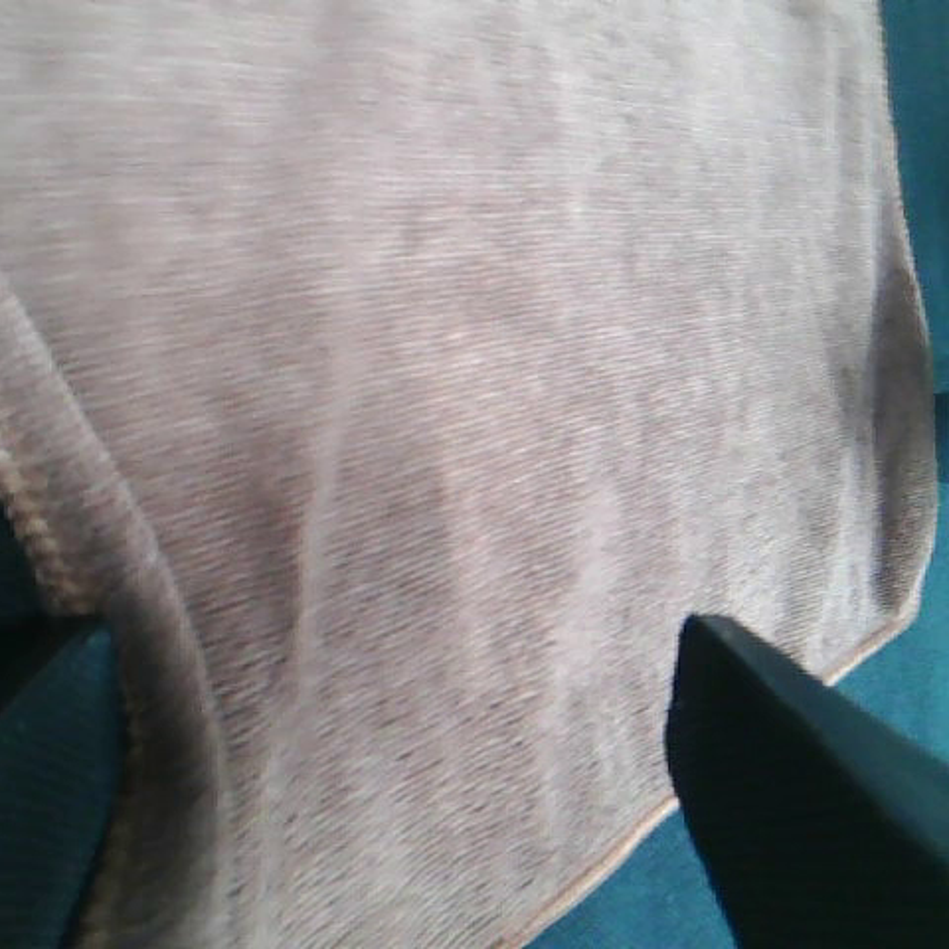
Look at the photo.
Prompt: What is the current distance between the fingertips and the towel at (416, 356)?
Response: 6.5 cm

